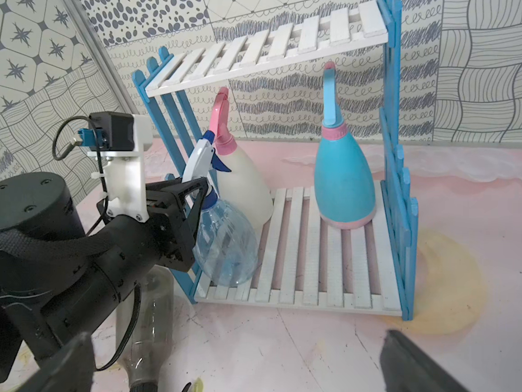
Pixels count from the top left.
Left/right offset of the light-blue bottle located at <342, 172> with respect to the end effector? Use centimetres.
13.9cm to the right.
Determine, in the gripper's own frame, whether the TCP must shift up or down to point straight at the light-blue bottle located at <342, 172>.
Down.
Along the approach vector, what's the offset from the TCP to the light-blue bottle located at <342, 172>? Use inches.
Approx. 11.8in.
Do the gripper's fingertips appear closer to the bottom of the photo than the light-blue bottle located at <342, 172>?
Yes.
